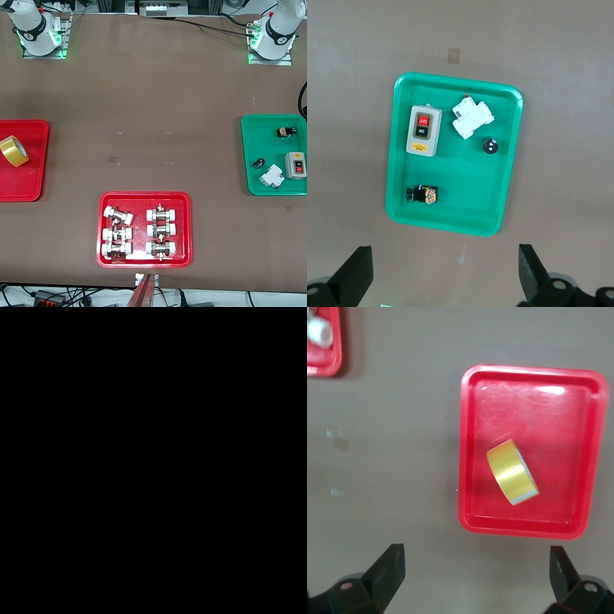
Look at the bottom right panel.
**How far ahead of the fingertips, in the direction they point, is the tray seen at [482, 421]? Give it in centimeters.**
about 33.9 centimeters

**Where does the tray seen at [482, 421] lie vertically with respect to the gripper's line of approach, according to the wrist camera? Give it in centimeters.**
up 10.0 centimeters

